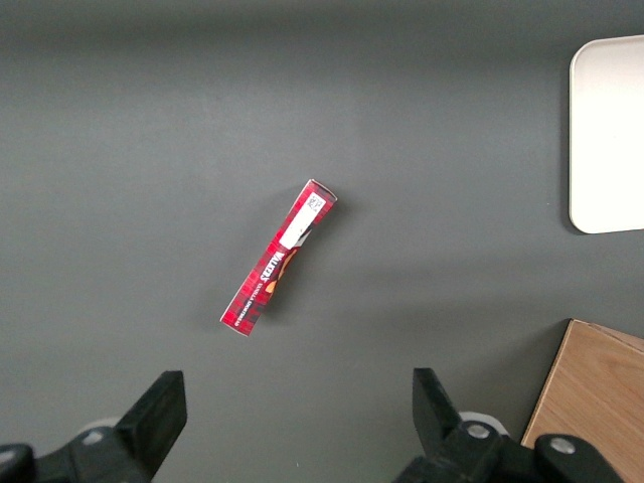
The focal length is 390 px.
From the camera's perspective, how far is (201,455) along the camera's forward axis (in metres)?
0.614

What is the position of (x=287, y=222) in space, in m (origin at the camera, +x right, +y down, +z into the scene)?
(-0.047, -0.030, 0.484)

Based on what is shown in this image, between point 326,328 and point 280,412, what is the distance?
153 mm

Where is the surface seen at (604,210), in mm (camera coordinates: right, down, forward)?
(404, -52, 561)

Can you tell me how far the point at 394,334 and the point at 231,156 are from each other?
351 mm

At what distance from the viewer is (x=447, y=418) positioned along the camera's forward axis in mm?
107

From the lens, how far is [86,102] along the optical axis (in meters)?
0.527

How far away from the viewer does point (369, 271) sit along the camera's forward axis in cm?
56.9

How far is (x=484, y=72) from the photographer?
0.528 m

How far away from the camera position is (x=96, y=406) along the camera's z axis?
604mm

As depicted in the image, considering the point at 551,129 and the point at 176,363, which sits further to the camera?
the point at 176,363

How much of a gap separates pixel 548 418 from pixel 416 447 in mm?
220

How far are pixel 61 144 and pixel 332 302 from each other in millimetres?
438

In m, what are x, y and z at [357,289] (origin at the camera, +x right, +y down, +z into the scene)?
(0.048, 0.062, 0.573)

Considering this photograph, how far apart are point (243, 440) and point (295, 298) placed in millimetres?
246

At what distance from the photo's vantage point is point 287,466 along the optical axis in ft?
2.028

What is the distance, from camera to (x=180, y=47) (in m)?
0.519

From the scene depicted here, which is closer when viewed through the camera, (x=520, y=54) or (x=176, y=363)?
(x=520, y=54)

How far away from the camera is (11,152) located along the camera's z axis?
0.535 m

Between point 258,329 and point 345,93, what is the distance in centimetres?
36.5

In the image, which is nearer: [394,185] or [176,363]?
[394,185]
